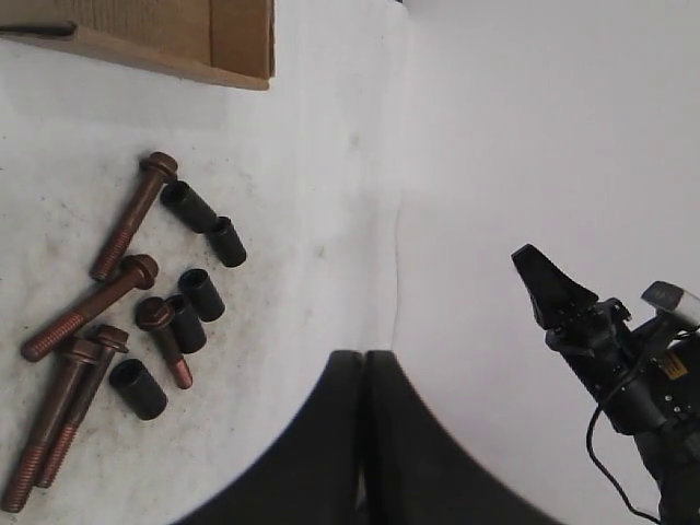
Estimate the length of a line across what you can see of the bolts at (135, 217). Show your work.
Real size ≈ 7.0 cm
Opposite edges: (108, 278), (164, 154)
Apparent size = √((164 − 108)² + (278 − 154)²) = 136 px
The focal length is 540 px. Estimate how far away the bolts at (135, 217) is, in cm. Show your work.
Depth = focal length × real size / apparent size = 540 × 7.0 / 136 = 27.8 cm
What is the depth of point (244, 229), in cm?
39.7
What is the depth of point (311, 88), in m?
0.491
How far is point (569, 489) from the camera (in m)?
0.749
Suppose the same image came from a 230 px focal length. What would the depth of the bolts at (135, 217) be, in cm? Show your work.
Depth = focal length × real size / apparent size = 230 × 7.0 / 136 = 11.8 cm
